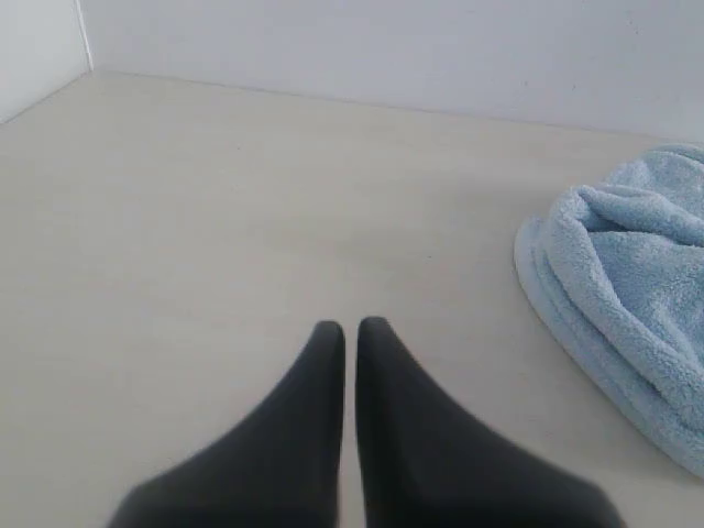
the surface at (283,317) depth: 37 cm
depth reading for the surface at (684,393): 28 cm
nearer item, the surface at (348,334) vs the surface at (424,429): the surface at (424,429)
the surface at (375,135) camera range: 60 cm
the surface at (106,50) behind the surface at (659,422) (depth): 39 cm
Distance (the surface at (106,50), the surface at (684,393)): 70 cm
